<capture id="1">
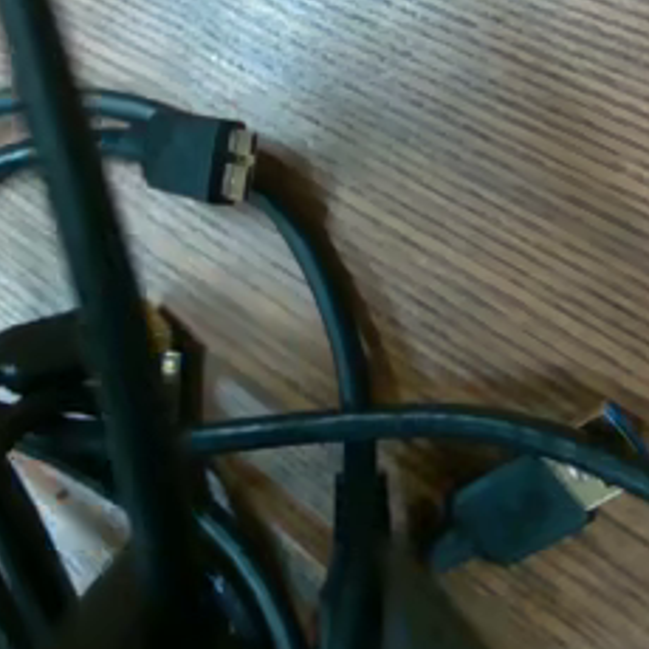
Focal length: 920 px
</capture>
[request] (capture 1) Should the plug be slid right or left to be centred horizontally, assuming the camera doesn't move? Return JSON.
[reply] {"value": "right"}
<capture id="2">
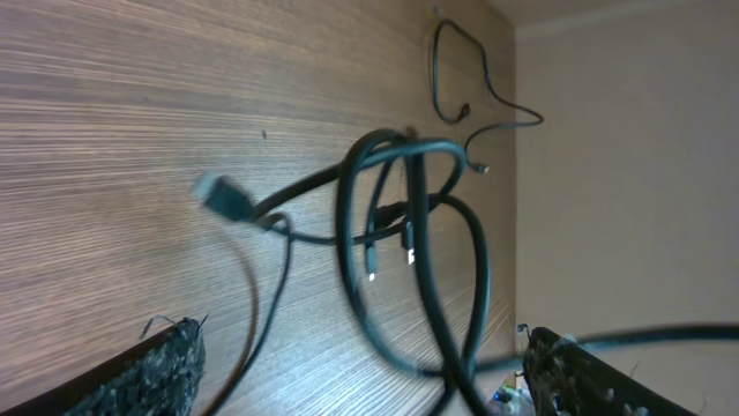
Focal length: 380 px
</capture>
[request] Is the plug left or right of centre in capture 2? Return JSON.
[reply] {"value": "left"}
